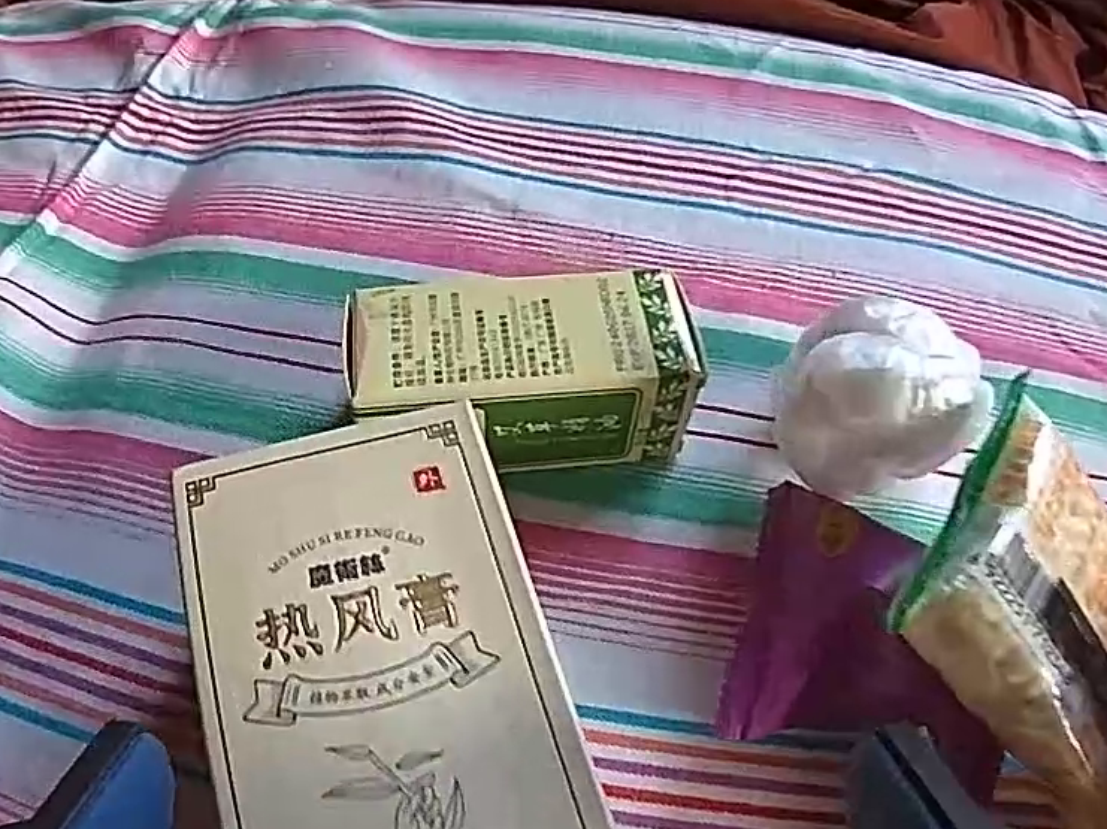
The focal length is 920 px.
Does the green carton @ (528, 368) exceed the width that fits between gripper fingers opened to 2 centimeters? Yes
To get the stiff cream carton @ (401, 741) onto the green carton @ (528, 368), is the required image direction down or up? Up
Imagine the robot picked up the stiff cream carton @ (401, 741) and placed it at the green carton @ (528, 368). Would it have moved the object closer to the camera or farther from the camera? Farther
